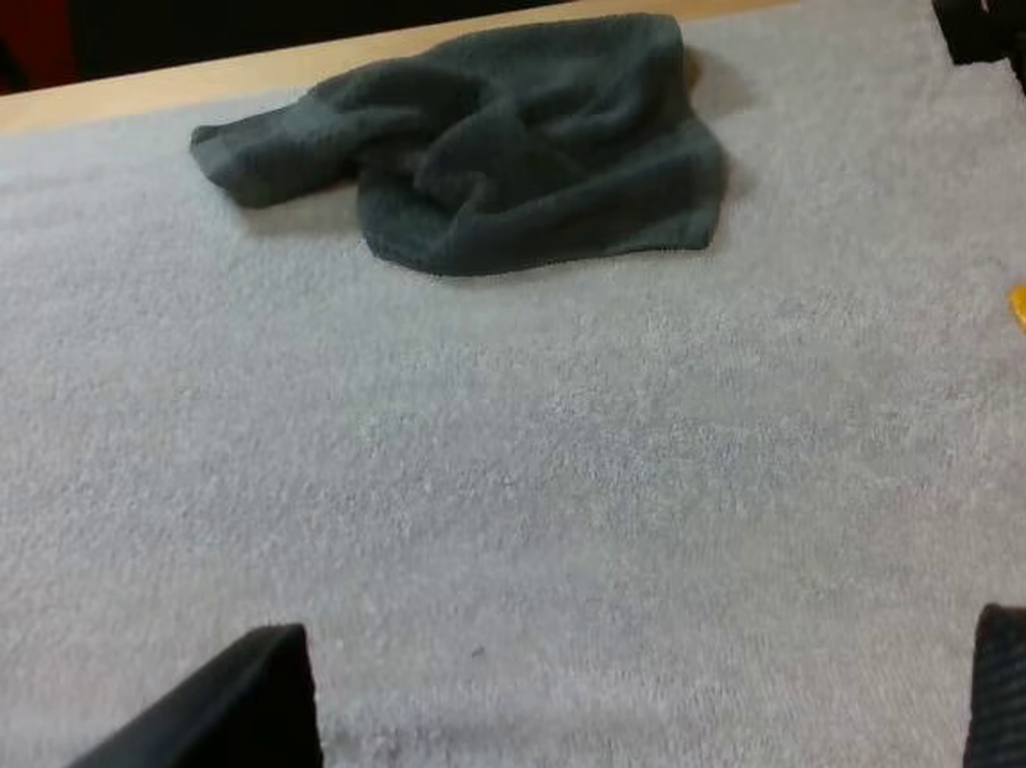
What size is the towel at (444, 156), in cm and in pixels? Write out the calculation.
Real span ≈ 23.8 cm
Opposite edges: (219, 184), (703, 125)
Apparent span = √((703 - 219)² + (184 - 125)²) = 488 px
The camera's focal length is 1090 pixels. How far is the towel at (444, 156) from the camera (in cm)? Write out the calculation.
Depth = focal length × real span / apparent span = 1090 × 23.8 / 488 = 53.2 cm
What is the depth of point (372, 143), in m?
0.54
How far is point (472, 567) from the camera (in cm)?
40.3
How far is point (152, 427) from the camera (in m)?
0.48
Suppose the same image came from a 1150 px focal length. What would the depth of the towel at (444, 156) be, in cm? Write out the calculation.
Depth = focal length × real span / apparent span = 1150 × 23.8 / 488 = 56.1 cm
